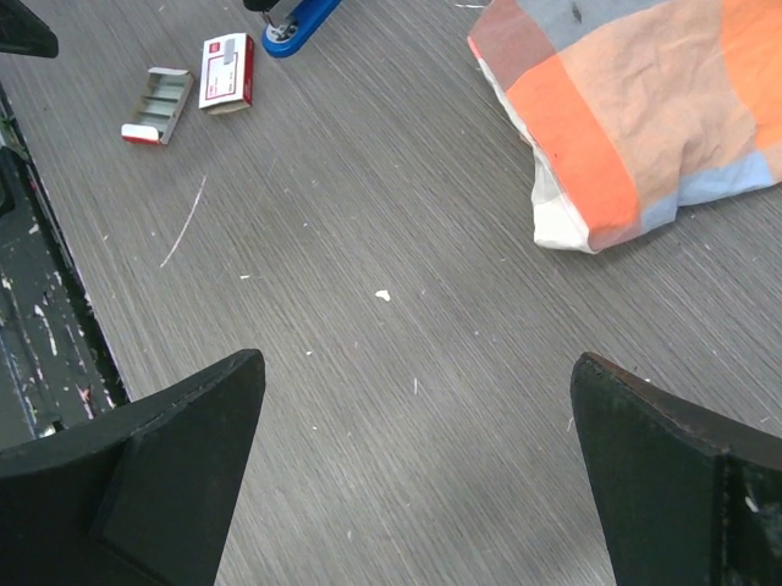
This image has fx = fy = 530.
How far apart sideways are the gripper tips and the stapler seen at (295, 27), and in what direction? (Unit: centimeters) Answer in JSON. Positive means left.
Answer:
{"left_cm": 10.0}
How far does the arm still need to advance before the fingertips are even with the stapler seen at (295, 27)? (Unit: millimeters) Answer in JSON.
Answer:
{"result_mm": 363}
